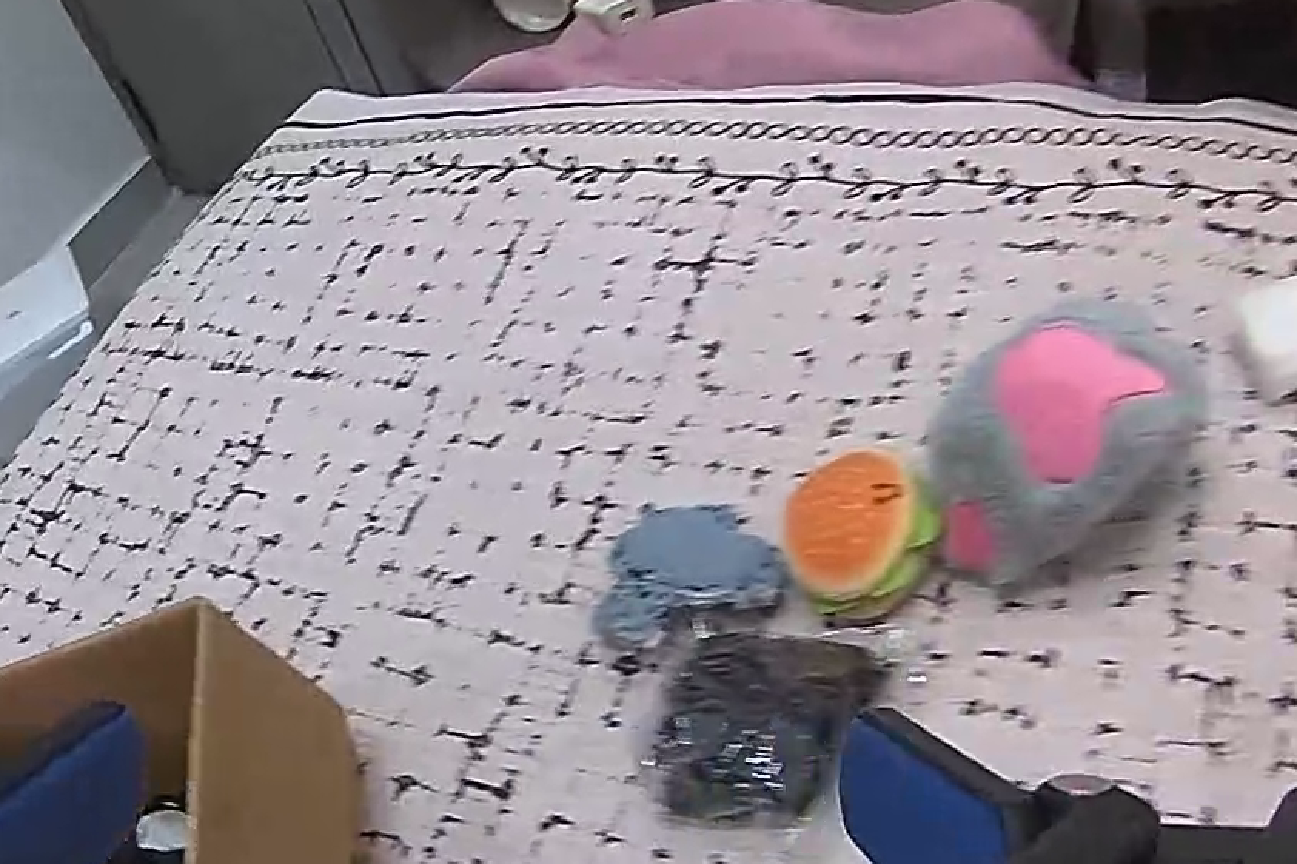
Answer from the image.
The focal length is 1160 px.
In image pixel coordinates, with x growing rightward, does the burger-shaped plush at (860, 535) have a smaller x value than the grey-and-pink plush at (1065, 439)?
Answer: yes
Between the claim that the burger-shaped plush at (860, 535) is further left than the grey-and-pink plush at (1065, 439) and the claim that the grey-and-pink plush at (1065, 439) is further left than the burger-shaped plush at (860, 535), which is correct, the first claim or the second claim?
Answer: the first claim
